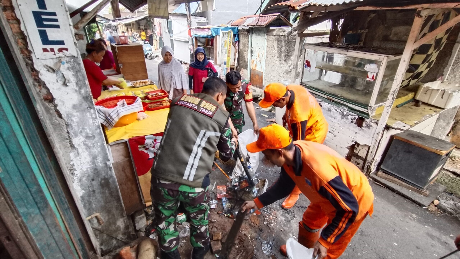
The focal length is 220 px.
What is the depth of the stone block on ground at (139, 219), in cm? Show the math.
Edges: (137, 210), (141, 228)
True size ≈ 23.1 cm
Size in pixels = √((141 - 137)² + (228 - 210)²) = 18 px
Distance = focal length · true size / size in pixels = 220 · 23.1 / 18 = 282.3 cm
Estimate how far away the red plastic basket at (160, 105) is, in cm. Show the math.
Edges: (146, 107), (170, 103)
True size ≈ 33.9 cm
Size in pixels = √((170 - 146)² + (107 - 103)²) = 24 px
Distance = focal length · true size / size in pixels = 220 · 33.9 / 24 = 310.8 cm
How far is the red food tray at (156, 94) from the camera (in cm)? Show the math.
Edges: (144, 97), (167, 92)
True size ≈ 35.7 cm
Size in pixels = √((167 - 144)² + (97 - 92)²) = 24 px
Distance = focal length · true size / size in pixels = 220 · 35.7 / 24 = 327.3 cm
